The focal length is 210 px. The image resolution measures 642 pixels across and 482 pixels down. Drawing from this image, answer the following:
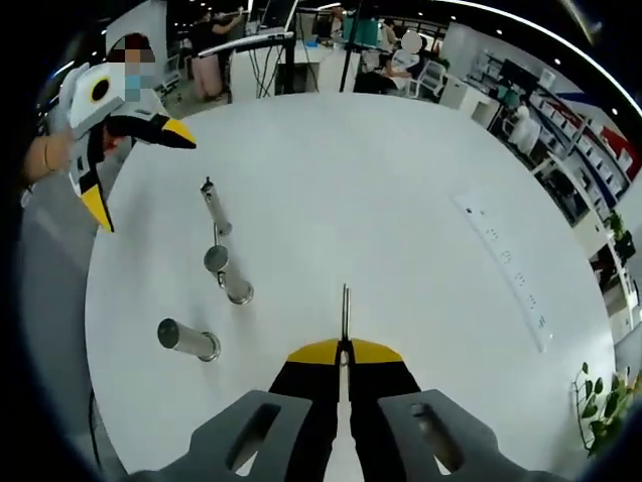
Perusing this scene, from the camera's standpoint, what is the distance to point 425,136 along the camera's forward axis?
0.402m

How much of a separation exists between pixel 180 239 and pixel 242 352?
0.473 feet

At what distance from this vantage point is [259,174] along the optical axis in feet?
0.892

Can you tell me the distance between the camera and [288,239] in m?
0.219

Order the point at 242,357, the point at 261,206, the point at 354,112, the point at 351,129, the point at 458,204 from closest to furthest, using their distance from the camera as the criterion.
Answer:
1. the point at 242,357
2. the point at 261,206
3. the point at 458,204
4. the point at 351,129
5. the point at 354,112

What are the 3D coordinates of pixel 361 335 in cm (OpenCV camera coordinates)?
(3.4, 8.1, 17.0)

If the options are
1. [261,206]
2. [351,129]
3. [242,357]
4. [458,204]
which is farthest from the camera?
[351,129]

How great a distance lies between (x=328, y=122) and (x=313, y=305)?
0.350 m

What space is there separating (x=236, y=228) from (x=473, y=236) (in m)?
0.308

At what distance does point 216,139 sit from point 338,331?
14.41 inches

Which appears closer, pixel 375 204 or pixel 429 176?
pixel 375 204

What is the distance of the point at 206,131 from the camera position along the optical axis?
0.342 m

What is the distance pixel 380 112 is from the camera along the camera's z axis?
0.445m

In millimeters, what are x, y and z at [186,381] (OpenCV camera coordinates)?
(-120, 121, 129)

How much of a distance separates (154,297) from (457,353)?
1.029 feet

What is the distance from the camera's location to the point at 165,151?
30.6 cm

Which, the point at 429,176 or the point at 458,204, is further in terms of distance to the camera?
the point at 429,176

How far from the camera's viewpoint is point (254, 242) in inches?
8.40

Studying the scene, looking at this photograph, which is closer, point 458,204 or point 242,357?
point 242,357

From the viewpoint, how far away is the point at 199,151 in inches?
11.89

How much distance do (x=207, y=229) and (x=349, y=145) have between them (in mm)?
254

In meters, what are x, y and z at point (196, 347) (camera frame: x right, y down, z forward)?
(-0.088, 0.073, 0.116)

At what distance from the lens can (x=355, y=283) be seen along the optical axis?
0.648ft
